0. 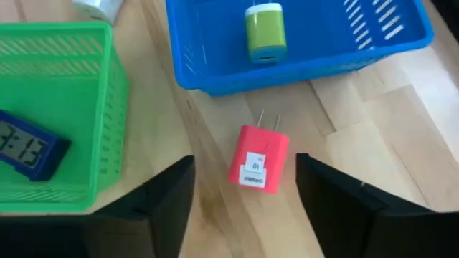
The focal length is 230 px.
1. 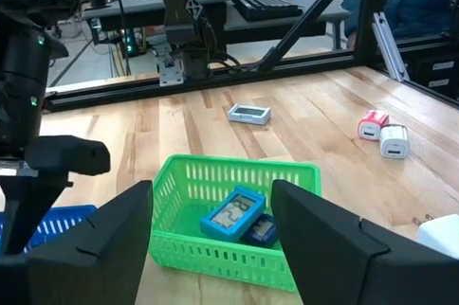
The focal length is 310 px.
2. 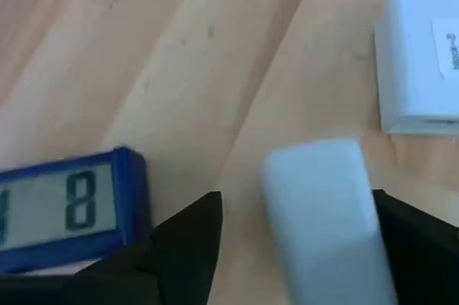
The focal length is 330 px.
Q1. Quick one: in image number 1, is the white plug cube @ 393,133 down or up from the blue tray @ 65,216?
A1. up

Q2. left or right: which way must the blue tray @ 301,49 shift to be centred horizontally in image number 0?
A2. left

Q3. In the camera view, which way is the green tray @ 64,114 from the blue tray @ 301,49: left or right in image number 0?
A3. left

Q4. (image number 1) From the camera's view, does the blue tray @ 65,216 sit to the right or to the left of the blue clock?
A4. left

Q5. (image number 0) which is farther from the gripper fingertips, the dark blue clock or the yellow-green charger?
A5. dark blue clock

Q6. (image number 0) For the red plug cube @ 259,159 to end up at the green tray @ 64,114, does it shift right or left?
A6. left

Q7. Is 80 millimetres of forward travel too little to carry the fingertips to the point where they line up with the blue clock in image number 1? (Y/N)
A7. Y

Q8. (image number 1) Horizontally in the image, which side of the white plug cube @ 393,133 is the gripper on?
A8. left

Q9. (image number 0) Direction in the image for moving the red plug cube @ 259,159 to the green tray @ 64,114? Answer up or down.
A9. up

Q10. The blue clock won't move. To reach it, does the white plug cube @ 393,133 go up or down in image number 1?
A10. down

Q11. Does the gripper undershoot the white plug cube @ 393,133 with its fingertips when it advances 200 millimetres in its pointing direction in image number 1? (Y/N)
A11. Y

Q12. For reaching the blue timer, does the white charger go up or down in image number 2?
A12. down

